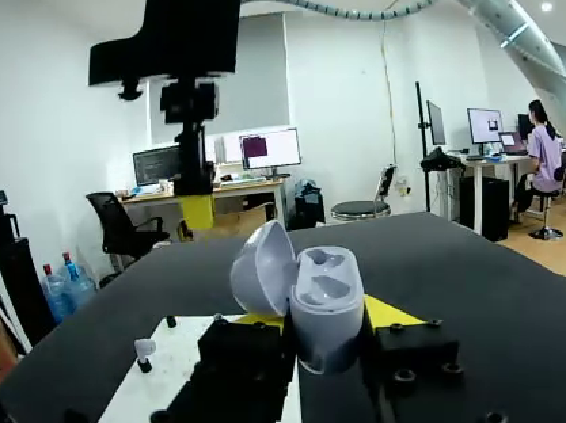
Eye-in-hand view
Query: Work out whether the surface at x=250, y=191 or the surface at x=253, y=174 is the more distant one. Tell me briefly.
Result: Looks like the surface at x=253, y=174.
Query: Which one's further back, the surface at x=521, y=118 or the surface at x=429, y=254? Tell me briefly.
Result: I think the surface at x=521, y=118.
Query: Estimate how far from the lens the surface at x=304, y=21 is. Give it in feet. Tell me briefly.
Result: Roughly 8.5 feet from the viewpoint.
